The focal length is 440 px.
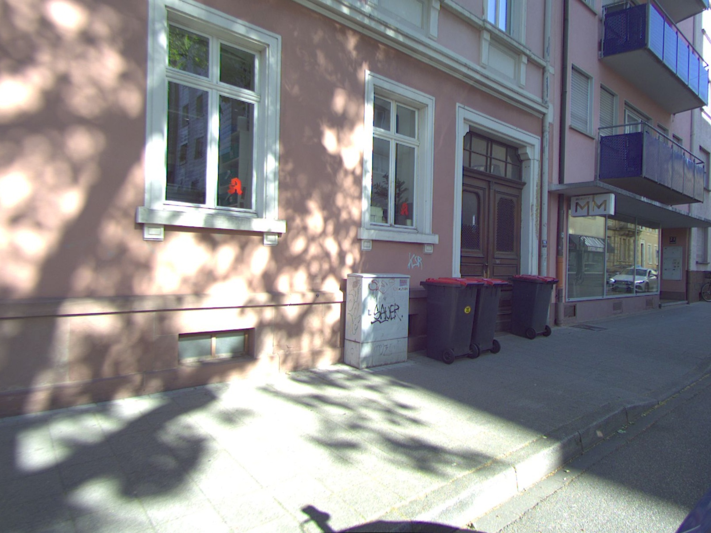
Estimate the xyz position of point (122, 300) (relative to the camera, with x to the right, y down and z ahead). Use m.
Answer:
(-2.02, 0.28, 3.94)

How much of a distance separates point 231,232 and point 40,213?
1572 mm

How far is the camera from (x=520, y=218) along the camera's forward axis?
8.36 metres

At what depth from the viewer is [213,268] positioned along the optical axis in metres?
4.54

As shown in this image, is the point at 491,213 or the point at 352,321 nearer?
the point at 352,321

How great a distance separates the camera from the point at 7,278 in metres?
3.53

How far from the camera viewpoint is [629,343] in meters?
7.32

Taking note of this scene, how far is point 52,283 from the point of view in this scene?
12.2 ft

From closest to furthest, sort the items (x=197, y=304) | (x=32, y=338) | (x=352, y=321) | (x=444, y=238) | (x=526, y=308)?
(x=32, y=338), (x=197, y=304), (x=352, y=321), (x=444, y=238), (x=526, y=308)

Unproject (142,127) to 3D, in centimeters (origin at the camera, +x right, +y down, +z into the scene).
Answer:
(-193, -122, 411)

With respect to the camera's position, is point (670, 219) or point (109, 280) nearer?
point (109, 280)

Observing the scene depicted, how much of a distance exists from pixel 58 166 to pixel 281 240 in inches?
82.4

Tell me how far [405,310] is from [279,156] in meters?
2.38

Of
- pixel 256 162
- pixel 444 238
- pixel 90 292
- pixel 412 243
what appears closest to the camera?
pixel 90 292

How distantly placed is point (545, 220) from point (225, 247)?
6.33 m

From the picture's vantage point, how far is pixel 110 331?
12.8 feet

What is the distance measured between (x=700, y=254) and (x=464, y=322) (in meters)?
14.8

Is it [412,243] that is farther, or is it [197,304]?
[412,243]

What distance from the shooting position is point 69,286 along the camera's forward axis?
3809mm

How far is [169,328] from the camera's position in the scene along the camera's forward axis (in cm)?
420

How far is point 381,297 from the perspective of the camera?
17.6 feet

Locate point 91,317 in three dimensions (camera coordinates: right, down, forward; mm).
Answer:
(-2210, 414, 3827)

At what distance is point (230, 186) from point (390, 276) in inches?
93.8
